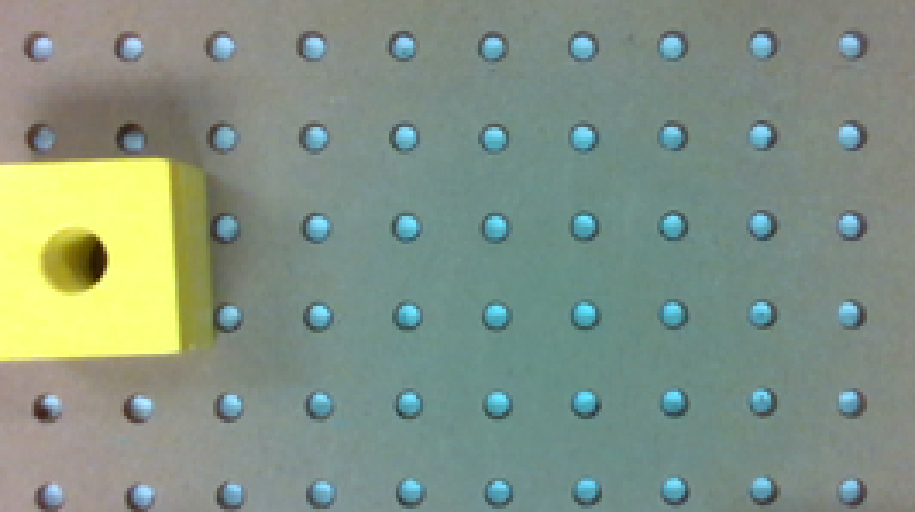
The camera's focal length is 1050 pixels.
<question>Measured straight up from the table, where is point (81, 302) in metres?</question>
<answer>Around 0.028 m</answer>
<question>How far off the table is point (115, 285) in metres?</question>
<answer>Around 0.028 m</answer>
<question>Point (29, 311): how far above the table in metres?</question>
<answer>Around 0.028 m</answer>
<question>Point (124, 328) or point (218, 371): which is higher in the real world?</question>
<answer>Point (124, 328)</answer>
